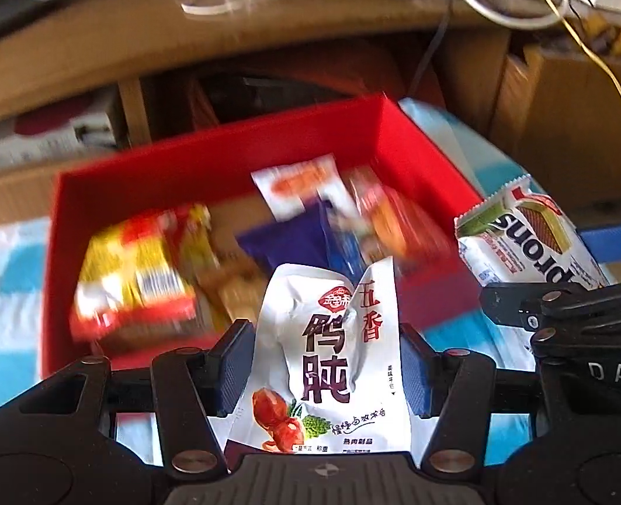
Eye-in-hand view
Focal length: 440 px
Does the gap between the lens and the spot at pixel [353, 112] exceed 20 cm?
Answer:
Yes
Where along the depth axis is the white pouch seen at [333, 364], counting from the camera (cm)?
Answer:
14.2 cm
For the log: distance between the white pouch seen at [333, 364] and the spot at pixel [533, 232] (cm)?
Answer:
10.8 cm
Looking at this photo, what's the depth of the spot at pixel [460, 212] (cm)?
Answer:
29.0 cm
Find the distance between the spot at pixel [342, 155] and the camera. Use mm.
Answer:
378 mm
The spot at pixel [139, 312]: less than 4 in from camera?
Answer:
No
